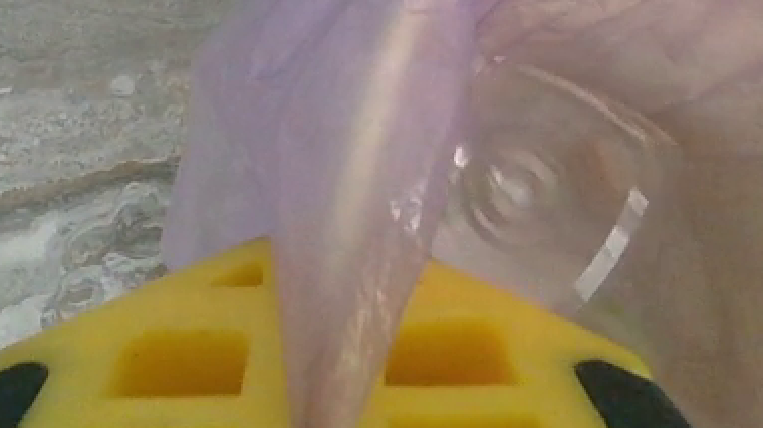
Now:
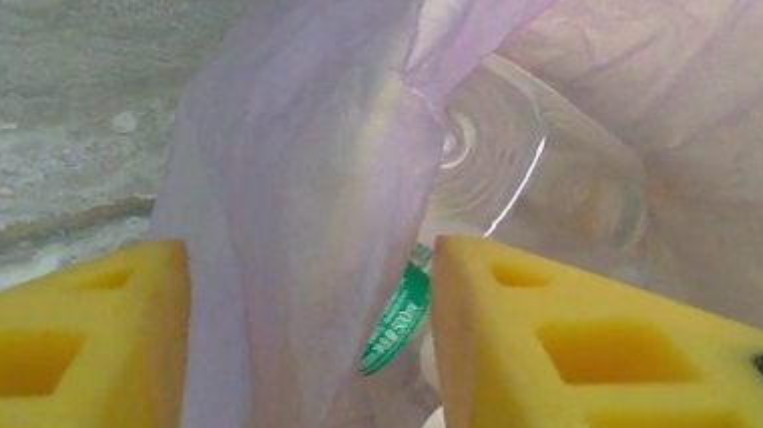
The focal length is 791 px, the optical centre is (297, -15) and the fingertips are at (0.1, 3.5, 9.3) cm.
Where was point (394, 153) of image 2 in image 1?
[417, 96]
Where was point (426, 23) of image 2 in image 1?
out of view
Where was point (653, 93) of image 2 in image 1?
[670, 44]
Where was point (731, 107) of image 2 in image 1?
[754, 57]
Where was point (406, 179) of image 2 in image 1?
[433, 122]
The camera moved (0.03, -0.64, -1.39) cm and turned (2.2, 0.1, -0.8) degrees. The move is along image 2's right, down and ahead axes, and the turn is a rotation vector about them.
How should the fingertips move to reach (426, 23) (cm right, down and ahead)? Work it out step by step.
In image 1: out of view, so can't triangulate
Depth by eye ≈ 9.7 cm
Right of the camera = (x - centre x) * depth / focal length = (426 - 297) * 9.7 / 791 = 1.6 cm
Down from the camera = (y - centre y) * depth / focal length = (23 - (-15)) * 9.7 / 791 = 0.5 cm
From the fingertips = (right, down, depth) - fingertips = (1.6, 0.5, 9.7) - (0.1, 3.5, 9.3) = (1.5, -3.0, 0.4) cm
Between the fingers? no
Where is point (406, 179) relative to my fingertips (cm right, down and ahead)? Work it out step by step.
In image 1: (433, 122)
Lens distortion: small
Without the rotation = (433, 122) rotated by (-2.2, -0.1, 0.8) degrees = (430, 155)
Parallax in x = 430 - 406 = 24 px
Pixels from centre = 430 - 297 = 133 px
Depth = (focal length * move right - pixels from centre * move ahead) / parallax = (791 * 0.03 - 133 * (-1.39)) / 24 = (23.73 - (-184.87)) / 24 = 208.6 / 24 = 8.7 cm
Right of the camera = (x - centre x) * depth / focal length = (406 - 297) * 8.7 / 791 = 1.2 cm
Down from the camera = (y - centre y) * depth / focal length = (179 - (-15)) * 8.7 / 791 = 2.1 cm
From the fingertips = (right, down, depth) - fingertips = (1.2, 2.1, 8.7) - (0.1, 3.5, 9.3) = (1.1, -1.4, -0.6) cm
Between the fingers? maybe
